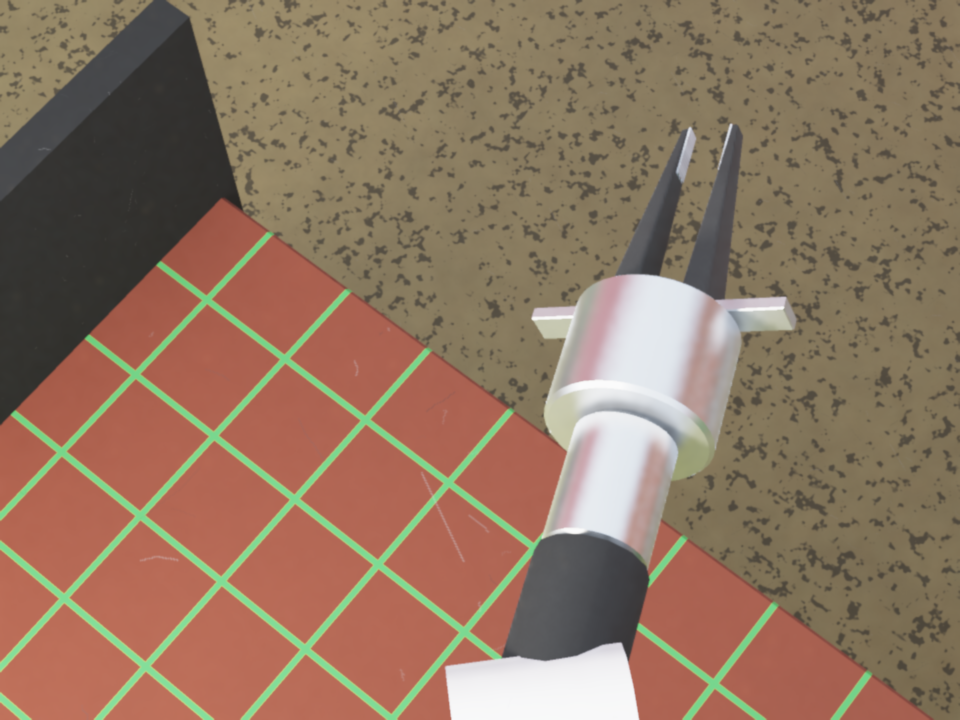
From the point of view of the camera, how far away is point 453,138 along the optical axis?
188.1cm

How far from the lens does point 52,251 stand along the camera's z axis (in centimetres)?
92.5

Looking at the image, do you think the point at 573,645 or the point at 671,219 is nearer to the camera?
the point at 573,645

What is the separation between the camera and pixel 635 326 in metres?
0.721

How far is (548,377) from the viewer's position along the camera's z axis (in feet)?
5.819

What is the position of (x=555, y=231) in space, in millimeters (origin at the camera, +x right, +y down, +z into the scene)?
(73, -125, 1836)

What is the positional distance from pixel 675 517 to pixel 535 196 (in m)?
0.355

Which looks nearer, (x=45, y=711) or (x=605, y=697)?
(x=605, y=697)

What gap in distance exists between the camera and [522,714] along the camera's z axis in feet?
2.098

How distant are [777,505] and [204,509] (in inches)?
33.74

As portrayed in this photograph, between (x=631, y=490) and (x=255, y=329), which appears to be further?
(x=255, y=329)

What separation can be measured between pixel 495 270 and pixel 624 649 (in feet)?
3.818

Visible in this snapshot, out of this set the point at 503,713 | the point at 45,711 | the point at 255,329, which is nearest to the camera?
the point at 503,713

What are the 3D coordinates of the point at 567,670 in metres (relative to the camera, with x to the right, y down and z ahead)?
(0.030, 0.107, 0.650)

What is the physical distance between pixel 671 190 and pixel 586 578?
0.663ft

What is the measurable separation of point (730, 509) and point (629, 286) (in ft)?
3.317

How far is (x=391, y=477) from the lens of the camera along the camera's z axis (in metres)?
0.973

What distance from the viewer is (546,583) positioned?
2.223 feet

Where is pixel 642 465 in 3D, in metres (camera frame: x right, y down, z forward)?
(0.061, 0.039, 0.705)

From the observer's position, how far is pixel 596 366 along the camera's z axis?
71.5cm

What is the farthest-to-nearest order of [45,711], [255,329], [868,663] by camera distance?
[868,663]
[255,329]
[45,711]

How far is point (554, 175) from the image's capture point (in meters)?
1.862

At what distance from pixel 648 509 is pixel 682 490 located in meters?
1.034
